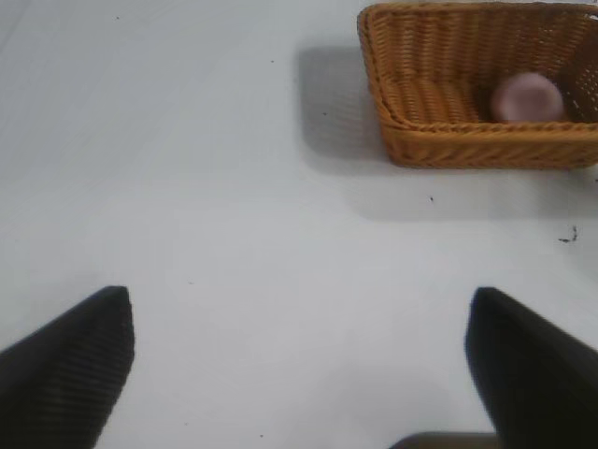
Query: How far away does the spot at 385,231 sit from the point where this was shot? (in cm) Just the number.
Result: 39.5
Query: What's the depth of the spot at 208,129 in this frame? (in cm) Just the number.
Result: 44.9
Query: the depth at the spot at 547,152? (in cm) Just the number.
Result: 40.8
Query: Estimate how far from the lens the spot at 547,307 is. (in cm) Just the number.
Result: 36.8
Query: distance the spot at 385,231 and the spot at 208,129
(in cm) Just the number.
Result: 18.8
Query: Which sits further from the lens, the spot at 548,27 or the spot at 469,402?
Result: spot at 548,27
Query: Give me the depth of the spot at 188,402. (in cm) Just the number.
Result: 30.9
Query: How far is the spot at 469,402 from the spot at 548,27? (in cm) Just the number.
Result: 36.1
